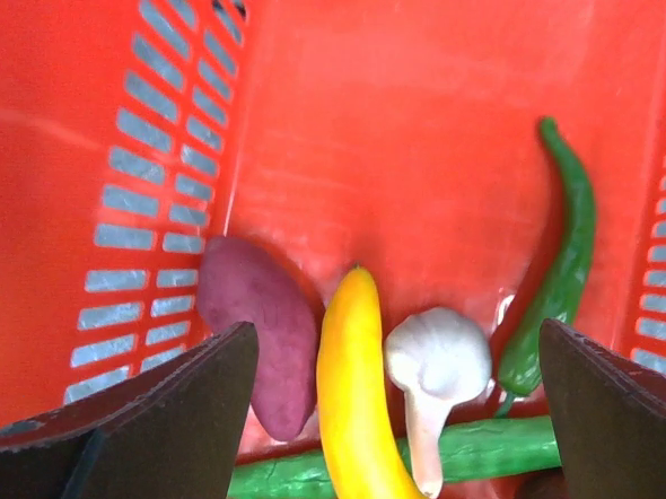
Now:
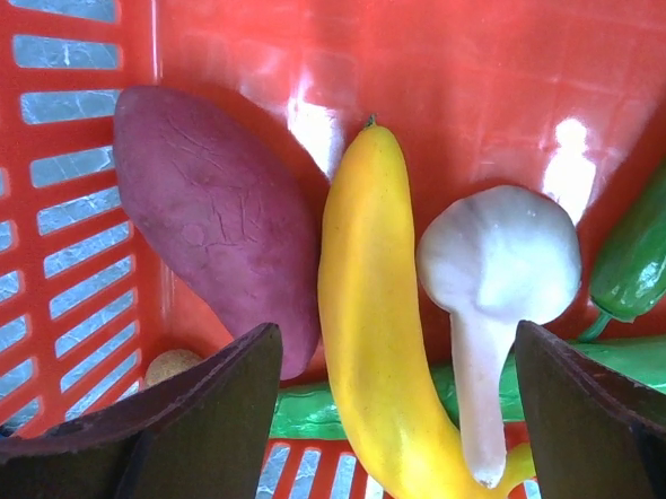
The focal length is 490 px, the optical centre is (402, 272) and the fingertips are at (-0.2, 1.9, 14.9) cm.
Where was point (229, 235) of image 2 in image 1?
[268, 323]
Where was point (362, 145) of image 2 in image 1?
[353, 275]
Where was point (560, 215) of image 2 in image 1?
[475, 326]
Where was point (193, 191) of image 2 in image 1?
[250, 294]
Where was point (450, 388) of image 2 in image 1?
[405, 449]
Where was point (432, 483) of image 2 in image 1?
out of view
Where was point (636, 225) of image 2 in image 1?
[521, 332]
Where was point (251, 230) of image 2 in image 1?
[281, 322]
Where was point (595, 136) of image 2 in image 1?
[494, 280]
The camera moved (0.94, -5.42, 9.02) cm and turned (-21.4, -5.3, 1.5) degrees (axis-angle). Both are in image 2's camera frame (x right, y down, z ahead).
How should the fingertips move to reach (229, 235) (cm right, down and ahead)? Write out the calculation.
Same point in image 1: (268, 323)
Lens distortion: small
With the camera's turn undone = (268, 323) rotated by (21.4, 5.3, -1.5) degrees = (312, 140)
Shift in y = 140 − 235 = -95 px
Pixels from centre = 140 − 272 = -132 px
Depth = (focal length × move down − pixels from centre × move ahead) / shift = (490 × (-5.42) − (-132) × 9.02) / (-95) = (-2655.8 − (-1190.64)) / (-95) = -1465.16 / (-95) = 15.4 cm
Right of the camera = (x − centre x) × depth / focal length = (229 − 402) × 15.4 / 490 = -5.4 cm
Down from the camera = (y − centre y) × depth / focal length = (235 − 272) × 15.4 / 490 = -1.2 cm
From the fingertips = (right, down, depth) − fingertips = (-5.4, -1.2, 15.4) − (-0.2, 1.9, 14.9) = (-5.2, -3.1, 0.5) cm
Between the fingers? no
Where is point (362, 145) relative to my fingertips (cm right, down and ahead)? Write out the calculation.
Same point in image 1: (353, 275)
Lens distortion: small
With the camera's turn undone = (353, 275) rotated by (21.4, 5.3, -1.5) degrees = (395, 85)
Shift in y = 85 − 145 = -60 px
Pixels from centre = 85 − 272 = -187 px
Depth = (focal length × move down − pixels from centre × move ahead) / shift = (490 × (-5.42) − (-187) × 9.02) / (-60) = (-2655.8 − (-1686.74)) / (-60) = -969.06 / (-60) = 16.2 cm
Right of the camera = (x − centre x) × depth / focal length = (362 − 402) × 16.2 / 490 = -1.3 cm
Down from the camera = (y − centre y) × depth / focal length = (145 − 272) × 16.2 / 490 = -4.2 cm
From the fingertips = (right, down, depth) − fingertips = (-1.3, -4.2, 16.2) − (-0.2, 1.9, 14.9) = (-1.1, -6.1, 1.3) cm
Between the fingers? no
